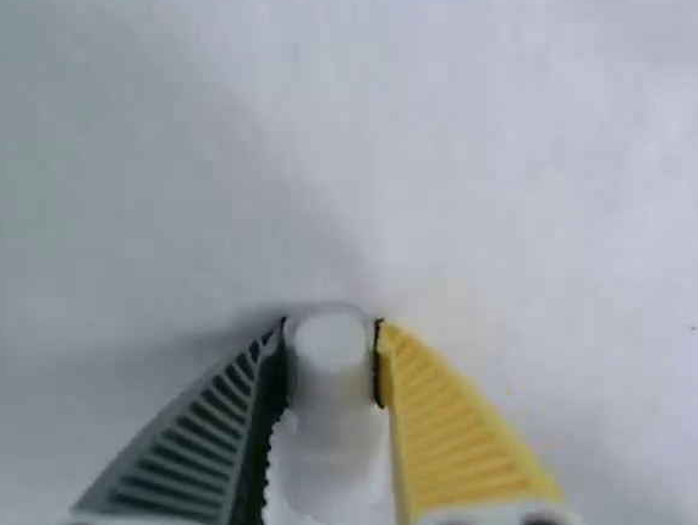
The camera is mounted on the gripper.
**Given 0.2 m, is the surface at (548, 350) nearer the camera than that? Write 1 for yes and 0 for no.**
1

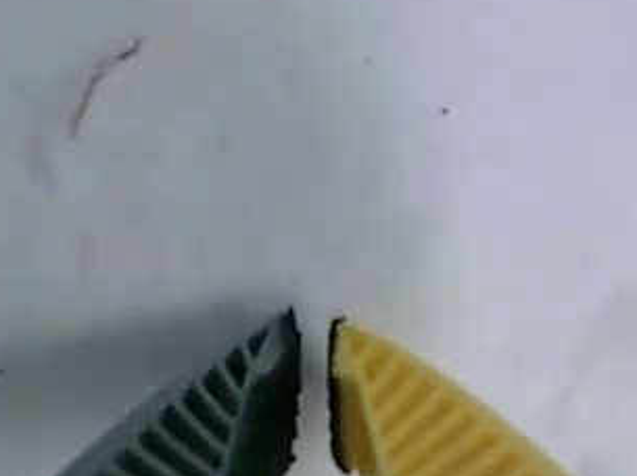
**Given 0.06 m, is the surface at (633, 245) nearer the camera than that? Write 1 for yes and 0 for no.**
0

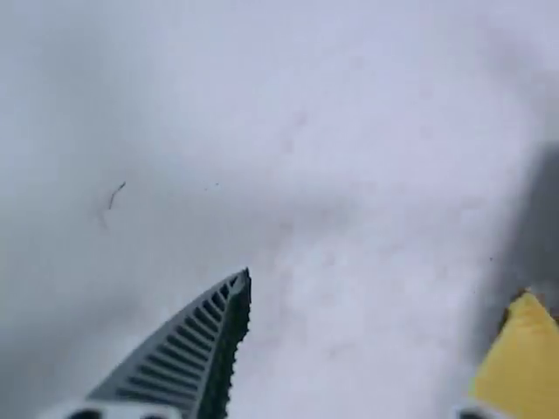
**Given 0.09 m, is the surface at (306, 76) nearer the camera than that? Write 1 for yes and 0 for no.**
0

